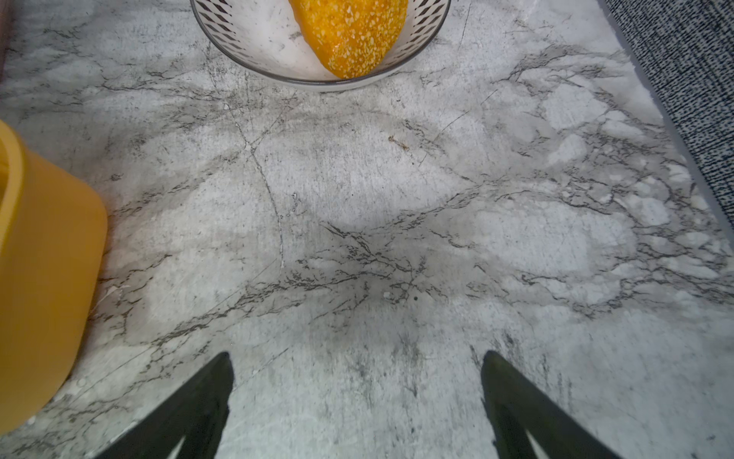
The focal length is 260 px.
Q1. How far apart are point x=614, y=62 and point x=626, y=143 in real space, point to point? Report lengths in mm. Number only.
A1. 84

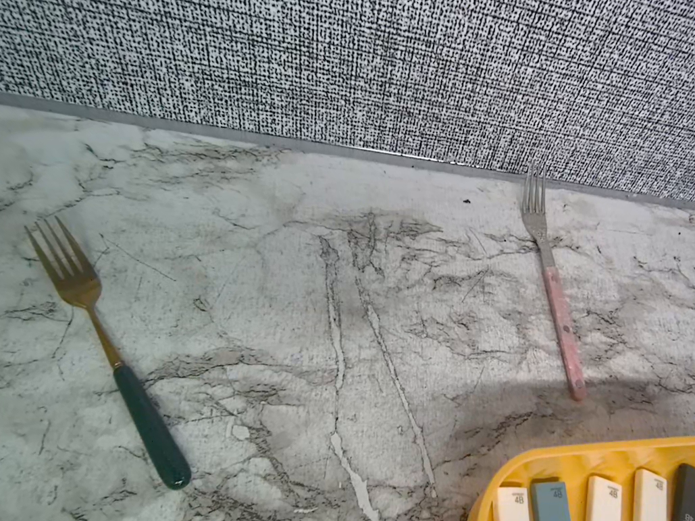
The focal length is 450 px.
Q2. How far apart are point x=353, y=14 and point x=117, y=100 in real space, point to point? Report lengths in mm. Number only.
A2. 214

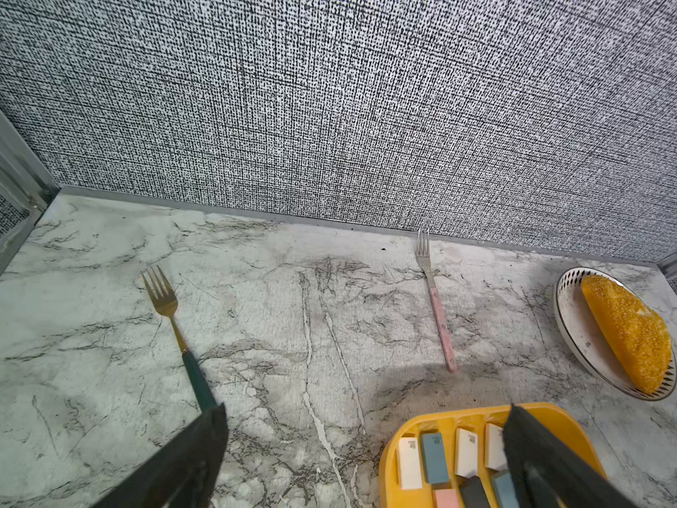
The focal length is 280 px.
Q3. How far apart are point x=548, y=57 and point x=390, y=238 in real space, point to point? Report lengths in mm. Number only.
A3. 287

